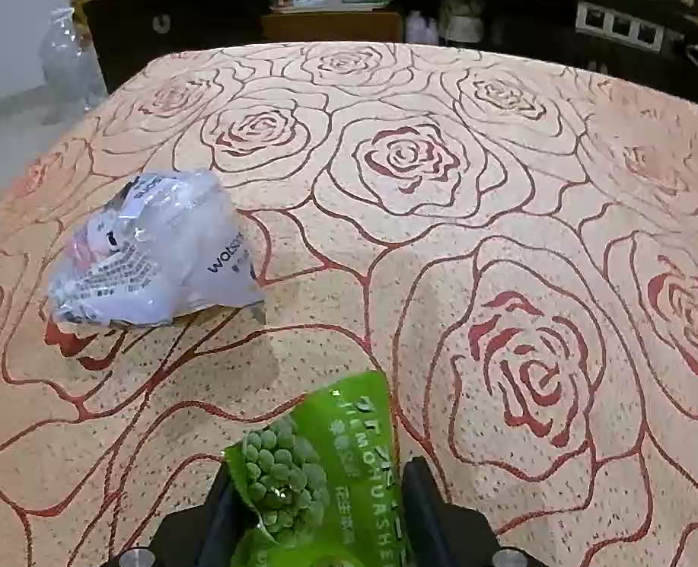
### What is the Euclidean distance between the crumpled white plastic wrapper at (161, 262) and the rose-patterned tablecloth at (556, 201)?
Around 7.3 in.

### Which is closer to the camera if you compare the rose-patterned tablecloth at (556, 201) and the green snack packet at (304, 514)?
The green snack packet.

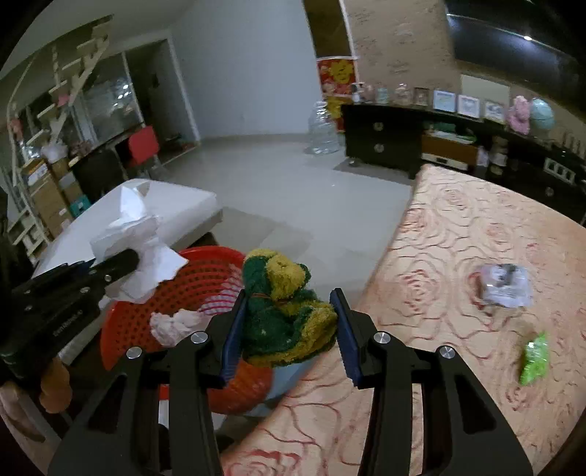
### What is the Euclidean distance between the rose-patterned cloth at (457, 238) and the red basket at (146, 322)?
Around 19.0 in.

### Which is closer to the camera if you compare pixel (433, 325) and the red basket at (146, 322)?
Pixel (433, 325).

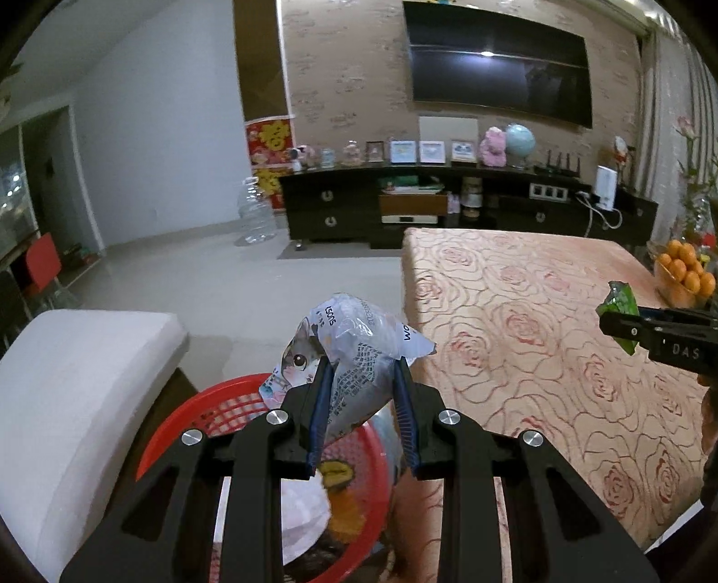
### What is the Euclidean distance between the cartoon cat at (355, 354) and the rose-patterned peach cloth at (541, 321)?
Around 14.2 in.

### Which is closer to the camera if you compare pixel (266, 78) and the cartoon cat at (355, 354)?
The cartoon cat at (355, 354).

